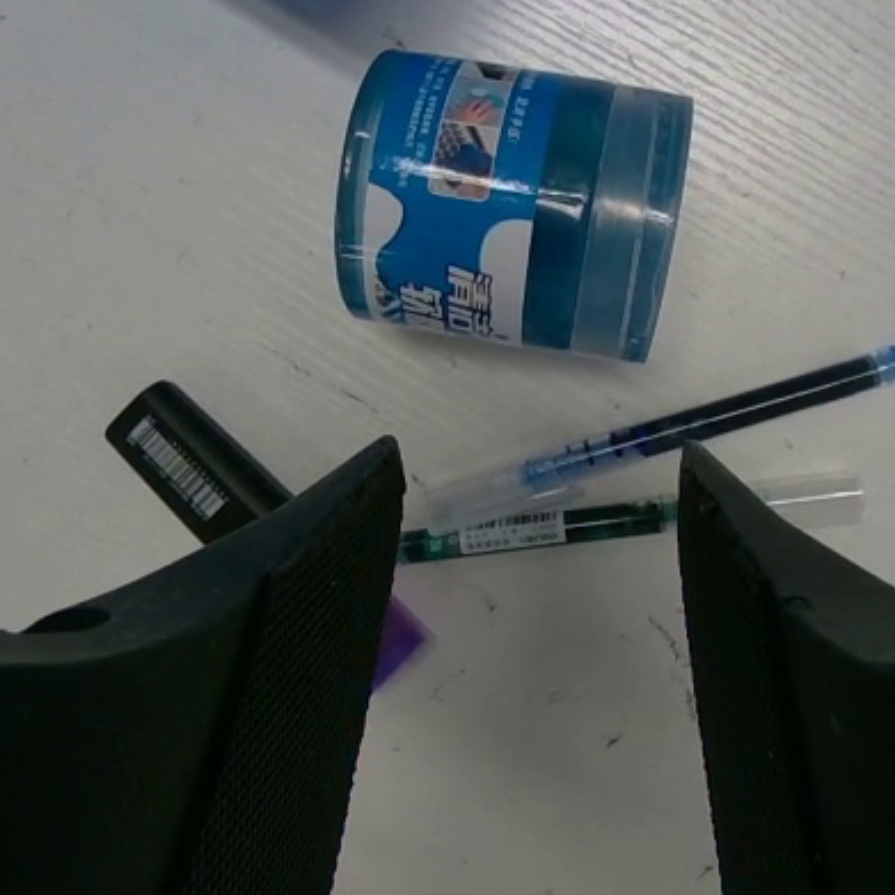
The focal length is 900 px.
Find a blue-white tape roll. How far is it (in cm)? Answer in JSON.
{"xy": [511, 209], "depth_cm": 18.3}
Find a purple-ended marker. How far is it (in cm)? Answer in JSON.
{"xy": [186, 456], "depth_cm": 24.7}
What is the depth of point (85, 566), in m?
0.264
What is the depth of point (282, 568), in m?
0.091
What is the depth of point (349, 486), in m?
0.120
